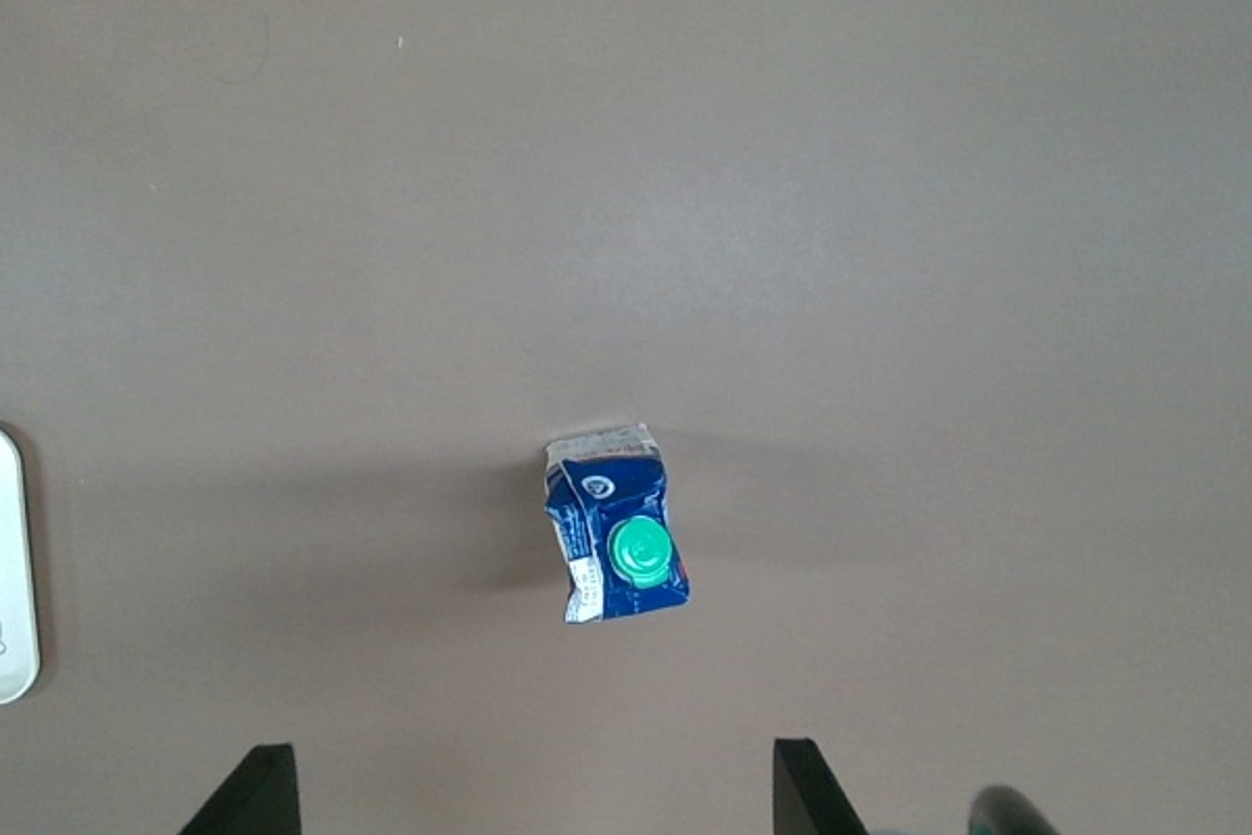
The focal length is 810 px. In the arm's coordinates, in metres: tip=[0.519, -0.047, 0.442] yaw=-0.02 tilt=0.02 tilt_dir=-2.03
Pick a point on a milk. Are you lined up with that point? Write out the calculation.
Milk: pixel (616, 543)
Going straight down, the gripper lands at: (567, 511)
Offset right in the image ≈ 0.025 m
Offset up in the image ≈ -0.015 m
Image right, in the arm's axes = (cos(yaw), sin(yaw)) = (cos(-0.02), sin(-0.02)) = (1.000, -0.020)
Image up, in the arm's axes = (-sin(yaw), cos(yaw)) = (0.020, 1.000)
Move = offset right * image right + offset up * image up = 0.025 * (1.000, -0.020) + (-0.015) * (0.020, 1.000) = (0.025, -0.015) m
Goal = tip + move = (0.519, -0.047) + (0.025, -0.015) = (0.544, -0.062) m
Length of the move = sqrt(0.025^2 + (-0.015)^2) = 0.029 m
Lined up (within 0.02 m)? 0.029 >= 0.02, so no
